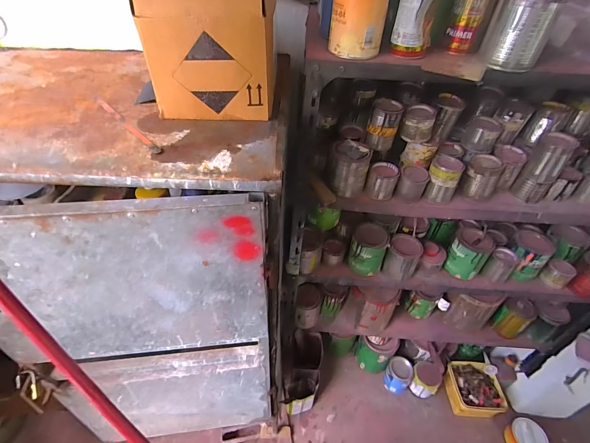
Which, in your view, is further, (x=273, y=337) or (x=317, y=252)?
(x=317, y=252)

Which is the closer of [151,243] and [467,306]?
[151,243]

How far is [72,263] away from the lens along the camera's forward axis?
0.531 metres

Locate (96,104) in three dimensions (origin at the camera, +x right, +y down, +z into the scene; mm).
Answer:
(-404, -238, 644)

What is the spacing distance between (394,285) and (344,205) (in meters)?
0.377

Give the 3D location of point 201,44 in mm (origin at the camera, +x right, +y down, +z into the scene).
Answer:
(-156, -295, 527)

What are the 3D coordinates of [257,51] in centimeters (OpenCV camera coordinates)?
(-6.4, -29.0, 53.9)

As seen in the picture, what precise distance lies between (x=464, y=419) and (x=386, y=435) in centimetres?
35.0

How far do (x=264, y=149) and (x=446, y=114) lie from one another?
0.566 metres

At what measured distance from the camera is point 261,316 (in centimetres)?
70.8

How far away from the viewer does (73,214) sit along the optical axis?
466mm

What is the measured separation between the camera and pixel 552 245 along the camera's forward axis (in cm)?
102.7

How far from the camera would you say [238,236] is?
537 millimetres

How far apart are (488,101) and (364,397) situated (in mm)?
1286

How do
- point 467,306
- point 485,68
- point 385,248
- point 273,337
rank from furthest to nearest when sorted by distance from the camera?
point 467,306, point 385,248, point 273,337, point 485,68

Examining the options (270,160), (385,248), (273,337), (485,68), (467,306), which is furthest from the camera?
(467,306)

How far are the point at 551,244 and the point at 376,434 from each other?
989 millimetres

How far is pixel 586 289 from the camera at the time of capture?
1056 mm

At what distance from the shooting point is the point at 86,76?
0.765 metres

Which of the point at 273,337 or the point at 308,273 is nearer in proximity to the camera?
the point at 273,337

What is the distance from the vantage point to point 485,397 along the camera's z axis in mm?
1419

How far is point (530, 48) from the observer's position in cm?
57.7

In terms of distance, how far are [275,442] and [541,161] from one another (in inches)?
56.02
